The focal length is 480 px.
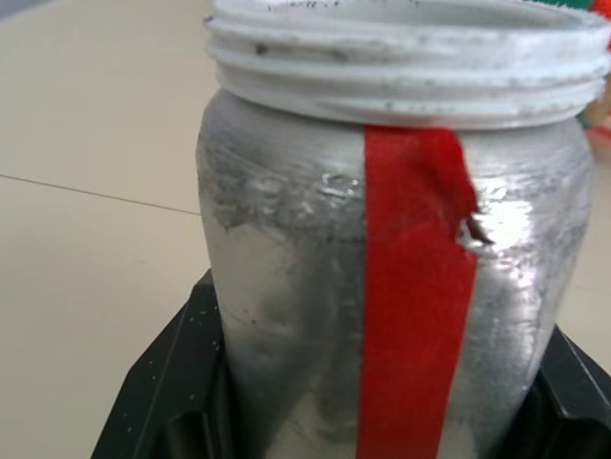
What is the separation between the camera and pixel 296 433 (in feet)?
0.196

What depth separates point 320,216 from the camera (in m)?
0.052

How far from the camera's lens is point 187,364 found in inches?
2.46

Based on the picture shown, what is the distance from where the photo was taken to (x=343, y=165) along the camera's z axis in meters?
0.052

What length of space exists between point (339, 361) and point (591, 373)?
36 millimetres

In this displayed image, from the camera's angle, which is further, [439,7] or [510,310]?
[439,7]

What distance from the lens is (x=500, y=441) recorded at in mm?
62

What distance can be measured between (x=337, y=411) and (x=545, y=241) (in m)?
0.032

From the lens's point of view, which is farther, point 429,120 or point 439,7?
point 439,7

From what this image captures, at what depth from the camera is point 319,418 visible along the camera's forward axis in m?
0.057

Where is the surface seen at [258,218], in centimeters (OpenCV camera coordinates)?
(-0.5, -0.1, 5.4)

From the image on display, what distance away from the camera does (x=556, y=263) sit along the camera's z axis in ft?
0.179

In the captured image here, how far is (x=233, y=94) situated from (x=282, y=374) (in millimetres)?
35

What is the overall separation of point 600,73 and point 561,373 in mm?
38

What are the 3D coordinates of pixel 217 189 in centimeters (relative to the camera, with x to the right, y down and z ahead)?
(-1.1, -0.5, 5.8)

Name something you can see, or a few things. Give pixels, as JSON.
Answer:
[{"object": "jar", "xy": [400, 266]}]

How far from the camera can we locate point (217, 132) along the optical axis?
0.191ft
